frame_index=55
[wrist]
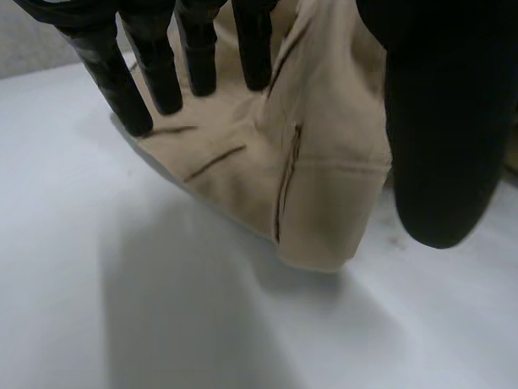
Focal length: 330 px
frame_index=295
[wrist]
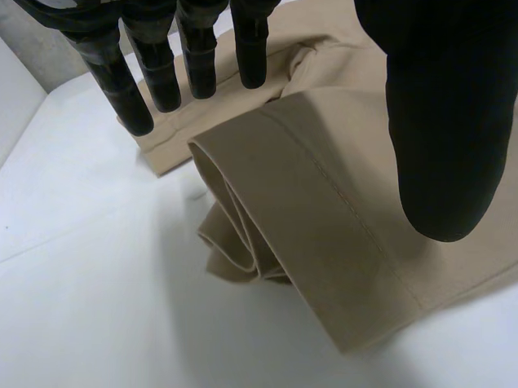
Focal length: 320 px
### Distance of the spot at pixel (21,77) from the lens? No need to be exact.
589 mm

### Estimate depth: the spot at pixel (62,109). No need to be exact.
550 mm

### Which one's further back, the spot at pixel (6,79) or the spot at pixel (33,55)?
the spot at pixel (33,55)

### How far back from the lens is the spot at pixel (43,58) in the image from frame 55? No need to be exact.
621 mm

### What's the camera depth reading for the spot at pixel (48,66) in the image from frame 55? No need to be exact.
629 mm

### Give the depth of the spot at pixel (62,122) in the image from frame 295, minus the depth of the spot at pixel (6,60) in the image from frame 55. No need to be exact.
-97 mm

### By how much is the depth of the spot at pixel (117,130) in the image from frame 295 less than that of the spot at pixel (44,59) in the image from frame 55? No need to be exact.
191 mm

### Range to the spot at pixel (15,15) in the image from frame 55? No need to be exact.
576 mm

